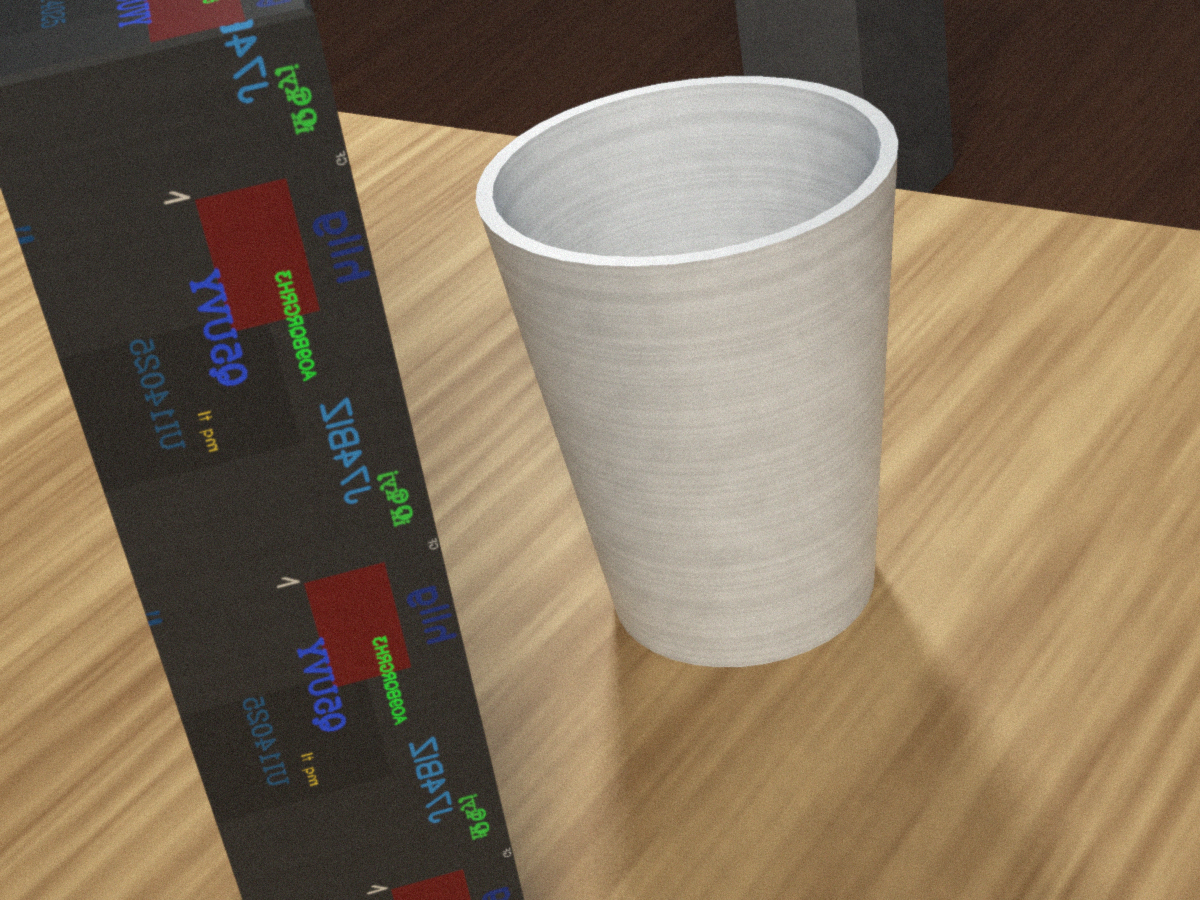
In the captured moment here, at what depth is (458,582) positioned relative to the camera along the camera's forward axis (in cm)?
43.2

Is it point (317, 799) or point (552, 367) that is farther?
point (552, 367)

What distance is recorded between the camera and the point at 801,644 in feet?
1.291

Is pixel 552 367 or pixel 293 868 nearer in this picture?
pixel 293 868

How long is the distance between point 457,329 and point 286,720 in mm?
260

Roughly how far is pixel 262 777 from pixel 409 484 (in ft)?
0.161

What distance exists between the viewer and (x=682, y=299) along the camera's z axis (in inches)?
13.34

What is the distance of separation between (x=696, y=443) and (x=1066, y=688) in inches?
3.29

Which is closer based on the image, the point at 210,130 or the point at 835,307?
the point at 210,130

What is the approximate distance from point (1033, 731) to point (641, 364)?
98 millimetres

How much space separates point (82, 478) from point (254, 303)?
0.263 m

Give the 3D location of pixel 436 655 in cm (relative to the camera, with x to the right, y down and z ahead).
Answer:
(-2.2, 2.8, 27.5)

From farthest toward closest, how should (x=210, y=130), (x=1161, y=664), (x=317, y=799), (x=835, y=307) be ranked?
(x=1161, y=664) → (x=835, y=307) → (x=317, y=799) → (x=210, y=130)

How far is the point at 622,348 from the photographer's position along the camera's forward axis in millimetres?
349

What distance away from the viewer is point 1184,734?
0.360m

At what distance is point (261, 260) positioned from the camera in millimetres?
240

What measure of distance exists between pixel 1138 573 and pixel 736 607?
0.081 metres

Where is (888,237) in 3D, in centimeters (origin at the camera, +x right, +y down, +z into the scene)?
(5.1, -3.7, 36.0)

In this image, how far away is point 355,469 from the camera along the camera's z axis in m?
0.257

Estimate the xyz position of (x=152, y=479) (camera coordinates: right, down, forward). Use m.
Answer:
(-0.055, 0.004, 0.251)

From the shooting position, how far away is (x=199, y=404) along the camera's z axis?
0.248 m

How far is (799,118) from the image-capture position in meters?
0.389

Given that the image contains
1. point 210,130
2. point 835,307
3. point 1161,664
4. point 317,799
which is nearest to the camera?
point 210,130
